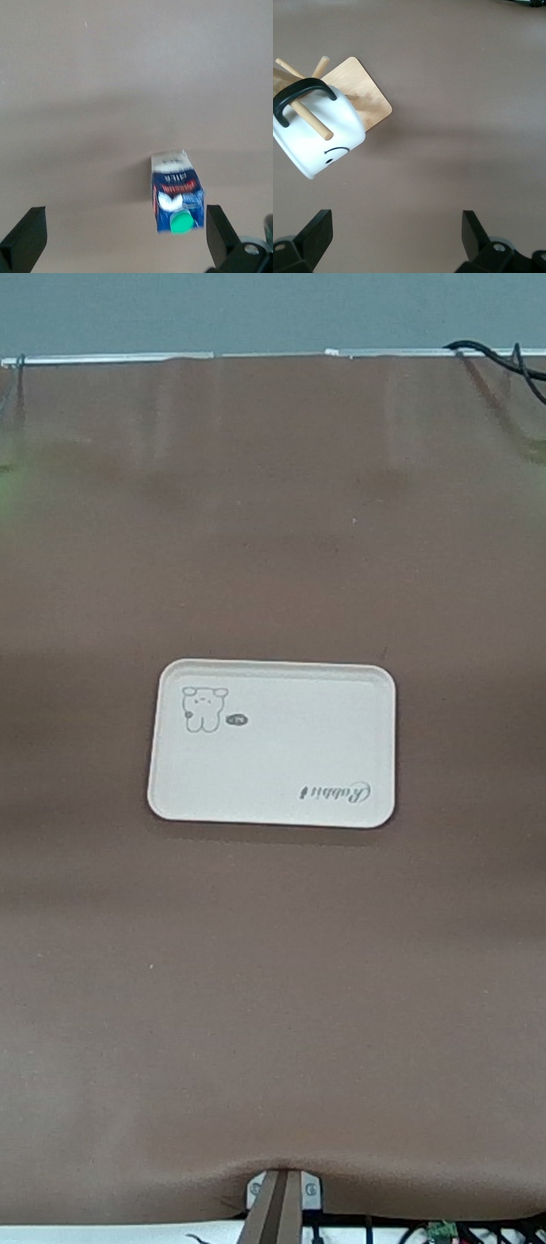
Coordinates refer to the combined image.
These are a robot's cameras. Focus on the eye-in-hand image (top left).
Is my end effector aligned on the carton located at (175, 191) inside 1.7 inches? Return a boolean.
false
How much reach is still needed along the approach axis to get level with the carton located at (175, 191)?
0.218 meters
